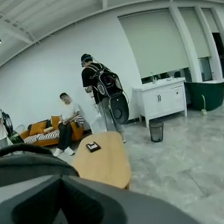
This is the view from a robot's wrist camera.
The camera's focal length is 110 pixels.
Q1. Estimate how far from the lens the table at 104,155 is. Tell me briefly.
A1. About 0.95 m from the camera.

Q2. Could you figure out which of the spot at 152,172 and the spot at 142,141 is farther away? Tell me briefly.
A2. I'd go with the spot at 142,141.

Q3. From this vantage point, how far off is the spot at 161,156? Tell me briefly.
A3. Approximately 1.41 m.

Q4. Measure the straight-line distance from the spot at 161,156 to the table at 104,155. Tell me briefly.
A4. It comes to 0.84 m.

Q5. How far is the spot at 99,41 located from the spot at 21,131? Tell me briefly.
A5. About 3.03 m apart.

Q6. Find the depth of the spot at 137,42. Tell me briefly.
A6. 2.52 m from the camera.

